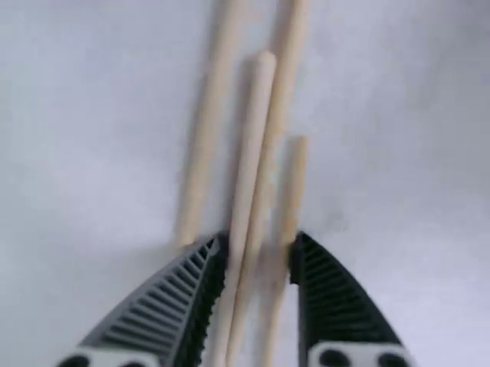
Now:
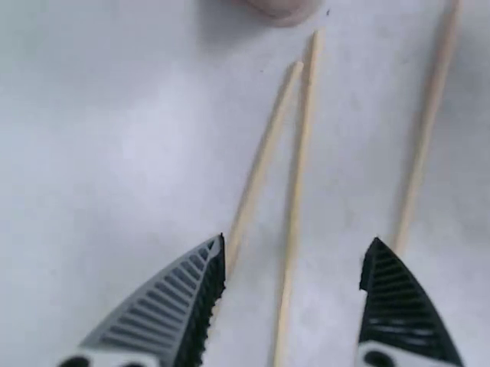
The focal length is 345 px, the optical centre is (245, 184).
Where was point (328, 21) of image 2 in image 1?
out of view
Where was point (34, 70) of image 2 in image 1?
out of view
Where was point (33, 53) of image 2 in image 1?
out of view
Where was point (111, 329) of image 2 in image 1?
on the gripper
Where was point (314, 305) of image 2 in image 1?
hidden
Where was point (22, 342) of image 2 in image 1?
out of view
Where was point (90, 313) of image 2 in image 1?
out of view
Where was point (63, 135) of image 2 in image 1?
out of view
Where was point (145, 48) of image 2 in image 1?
out of view
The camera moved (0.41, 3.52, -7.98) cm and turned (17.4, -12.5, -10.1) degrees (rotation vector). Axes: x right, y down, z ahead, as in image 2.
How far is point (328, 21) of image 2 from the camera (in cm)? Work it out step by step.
In image 1: out of view, so can't triangulate
Depth by eye ≈ 16.4 cm
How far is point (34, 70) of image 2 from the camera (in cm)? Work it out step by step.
In image 1: out of view, so can't triangulate
Depth by eye ≈ 20.1 cm
